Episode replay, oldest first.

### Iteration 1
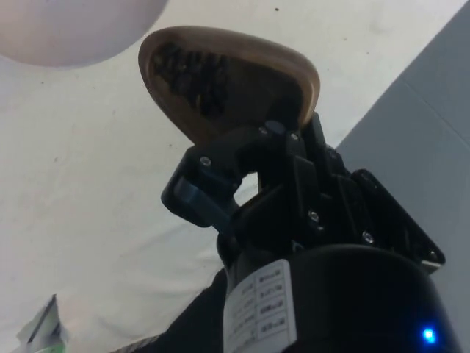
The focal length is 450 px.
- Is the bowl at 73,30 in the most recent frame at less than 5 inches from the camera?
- no
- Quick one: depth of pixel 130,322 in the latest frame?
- roughly 37.7 inches

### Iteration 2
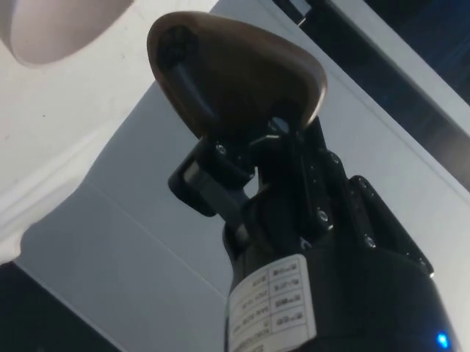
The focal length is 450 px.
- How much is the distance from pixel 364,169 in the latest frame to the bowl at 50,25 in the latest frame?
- roughly 48.0 inches

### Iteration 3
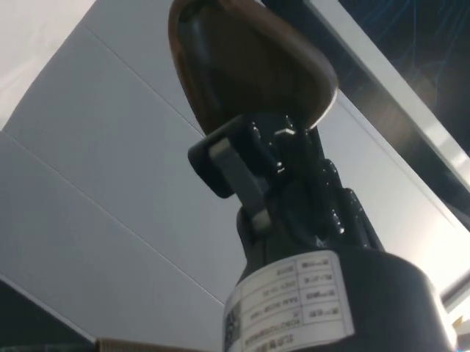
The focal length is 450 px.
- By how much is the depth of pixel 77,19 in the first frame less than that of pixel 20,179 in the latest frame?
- 39.8 inches
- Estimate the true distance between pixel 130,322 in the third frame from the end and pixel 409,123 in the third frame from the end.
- roughly 33.6 inches
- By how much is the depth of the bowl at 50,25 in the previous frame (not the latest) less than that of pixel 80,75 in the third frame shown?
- 38.7 inches
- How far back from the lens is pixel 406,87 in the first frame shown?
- roughly 46.3 inches
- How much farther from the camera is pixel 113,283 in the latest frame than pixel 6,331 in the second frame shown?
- 7.4 inches
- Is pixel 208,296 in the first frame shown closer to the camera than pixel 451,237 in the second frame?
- yes
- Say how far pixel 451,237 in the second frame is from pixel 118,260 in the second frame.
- roughly 40.9 inches
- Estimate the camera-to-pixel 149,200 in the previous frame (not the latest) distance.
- roughly 54.3 inches
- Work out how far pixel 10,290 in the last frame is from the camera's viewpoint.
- roughly 53.7 inches
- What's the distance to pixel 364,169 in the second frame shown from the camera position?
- roughly 53.5 inches
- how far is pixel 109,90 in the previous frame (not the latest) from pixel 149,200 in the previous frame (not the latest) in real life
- roughly 32.1 inches
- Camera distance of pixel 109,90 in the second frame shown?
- roughly 23.2 inches
